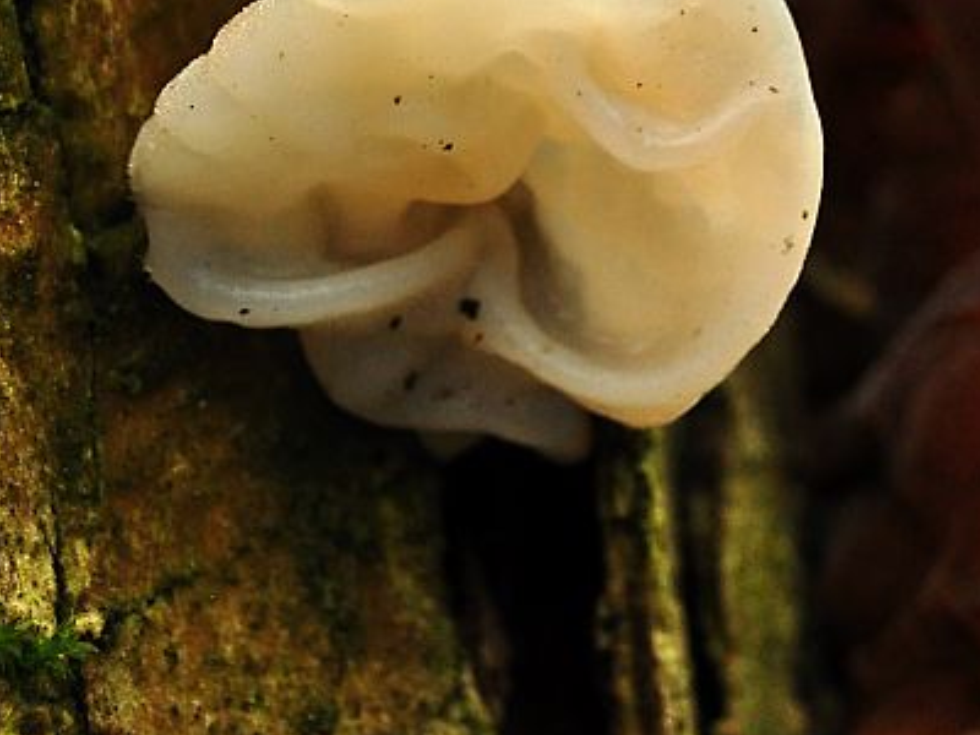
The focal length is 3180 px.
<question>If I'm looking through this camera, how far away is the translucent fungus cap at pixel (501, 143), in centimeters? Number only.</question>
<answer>18.1</answer>
